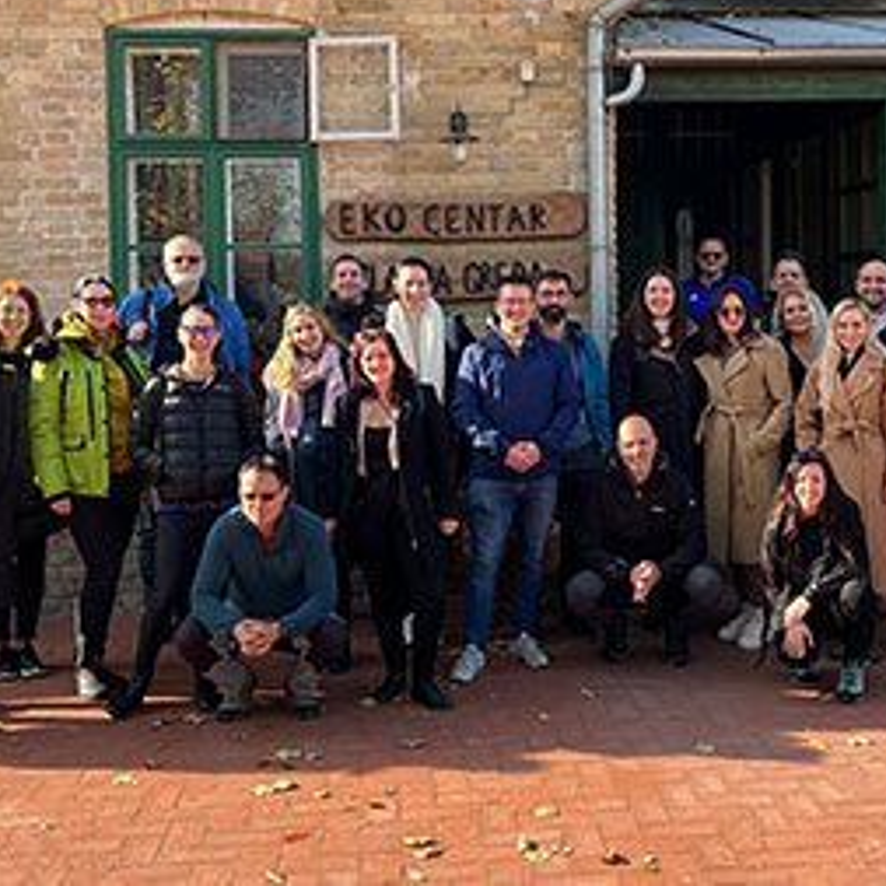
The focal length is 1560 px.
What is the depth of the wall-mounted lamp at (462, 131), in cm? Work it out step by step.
Edges: (448, 113), (468, 159)
True size ≈ 28.8 cm
Apparent size = √((468 - 448)² + (159 - 113)²) = 50 px
Distance = focal length × true size / apparent size = 1560 × 28.8 / 50 = 898.6 cm
